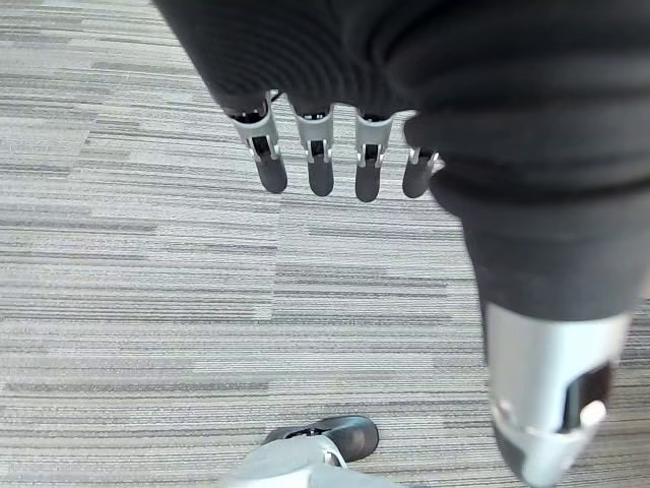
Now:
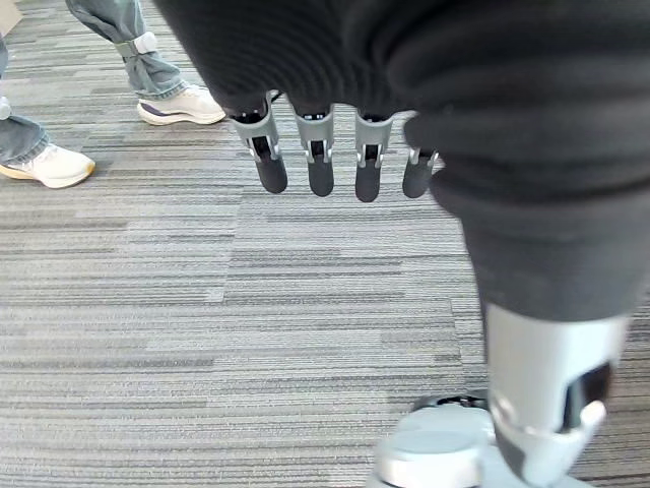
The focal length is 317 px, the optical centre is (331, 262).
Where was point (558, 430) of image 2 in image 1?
on the gripper
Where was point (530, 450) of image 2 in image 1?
on the gripper
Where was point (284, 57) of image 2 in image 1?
on the gripper
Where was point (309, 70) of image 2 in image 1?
on the gripper
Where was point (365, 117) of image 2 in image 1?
on the gripper
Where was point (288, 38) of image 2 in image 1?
on the gripper
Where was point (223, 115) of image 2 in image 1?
hidden
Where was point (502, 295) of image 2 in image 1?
on the gripper
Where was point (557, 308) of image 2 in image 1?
on the gripper
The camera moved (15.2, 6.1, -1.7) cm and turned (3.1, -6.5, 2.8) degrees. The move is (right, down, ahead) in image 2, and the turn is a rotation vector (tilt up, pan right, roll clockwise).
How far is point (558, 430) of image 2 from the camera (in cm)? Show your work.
Same point in image 1: it moves with the camera, so can't triangulate
Depth by eye ≈ 7.4 cm
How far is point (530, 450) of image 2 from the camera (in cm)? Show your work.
Same point in image 1: it moves with the camera, so can't triangulate
Depth by eye ≈ 8.0 cm
